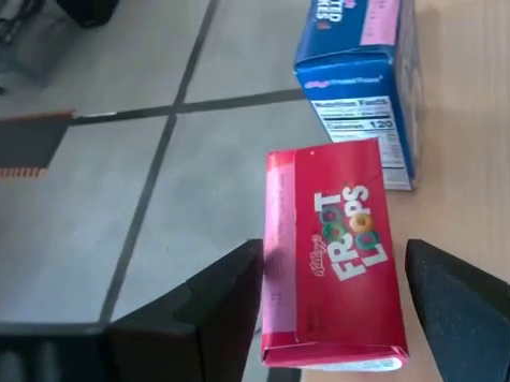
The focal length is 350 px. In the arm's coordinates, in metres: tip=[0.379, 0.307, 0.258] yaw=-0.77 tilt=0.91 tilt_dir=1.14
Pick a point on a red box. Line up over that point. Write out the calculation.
Red box: pixel (333, 256)
Spot straight below the gripper: (340, 257)
Error right in the image ≈ 0.001 m
Error up in the image ≈ -0.002 m
Image right, in the arm's axes = (cos(yaw), sin(yaw)) = (cos(-0.77), sin(-0.77)) = (0.718, -0.696)
Image up, in the arm's axes = (-sin(yaw), cos(yaw)) = (0.696, 0.718)
Move = error right * image right + error up * image up = 0.001 * (0.718, -0.696) + (-0.002) * (0.696, 0.718) = (-0.001, -0.002) m
Goal = tip + move = (0.379, 0.307) + (-0.001, -0.002) = (0.378, 0.305) m
Length of the move = sqrt((-0.001)^2 + (-0.002)^2) = 0.002 m
Already lined up (within 0.02 m)? 0.002 < 0.02, so yes
